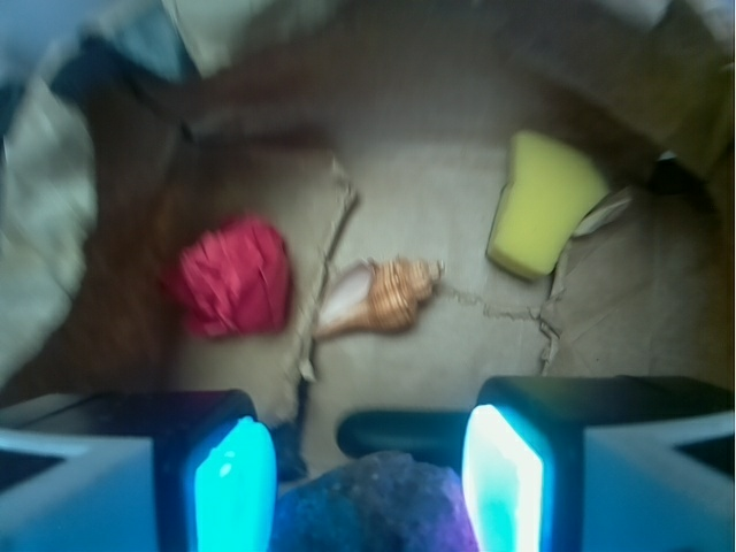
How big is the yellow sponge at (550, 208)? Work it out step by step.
Actual span ≈ 5.9 cm
Opposite edges: (534, 277), (565, 145)
Span in the image = √((565 - 534)² + (277 - 145)²) = 136 px
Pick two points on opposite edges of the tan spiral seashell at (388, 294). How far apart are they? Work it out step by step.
Actual span ≈ 5.0 cm
Opposite edges: (324, 301), (431, 291)
Span in the image = √((431 - 324)² + (301 - 291)²) = 107 px
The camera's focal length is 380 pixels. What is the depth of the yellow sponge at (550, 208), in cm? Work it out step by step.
Depth = focal length × actual span / span in the image = 380 × 5.9 / 136 = 16.5 cm
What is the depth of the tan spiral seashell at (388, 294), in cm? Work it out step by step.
Depth = focal length × actual span / span in the image = 380 × 5.0 / 107 = 17.8 cm
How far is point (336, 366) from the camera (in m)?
0.189
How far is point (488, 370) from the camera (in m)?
0.179
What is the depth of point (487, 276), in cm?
18.3
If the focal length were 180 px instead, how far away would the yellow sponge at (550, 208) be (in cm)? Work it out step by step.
Depth = focal length × actual span / span in the image = 180 × 5.9 / 136 = 7.8 cm
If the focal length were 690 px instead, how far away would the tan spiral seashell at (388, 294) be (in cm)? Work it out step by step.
Depth = focal length × actual span / span in the image = 690 × 5.0 / 107 = 32.2 cm
